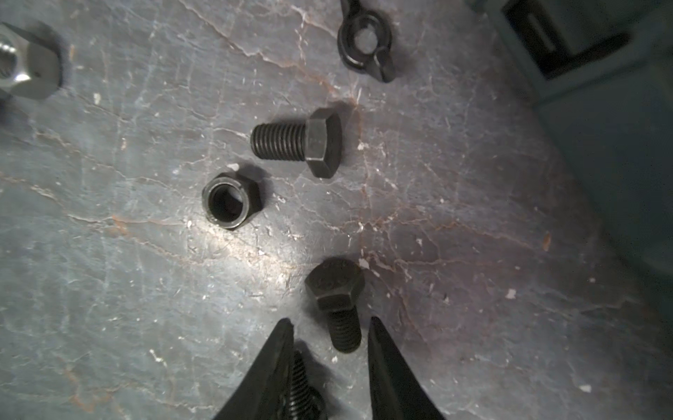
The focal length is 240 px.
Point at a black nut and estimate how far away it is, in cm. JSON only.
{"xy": [230, 196], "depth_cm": 10.4}
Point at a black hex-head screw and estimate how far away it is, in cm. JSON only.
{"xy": [335, 282], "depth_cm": 9.7}
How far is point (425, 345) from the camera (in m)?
0.109
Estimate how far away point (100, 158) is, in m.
0.112
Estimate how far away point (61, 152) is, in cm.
11.4
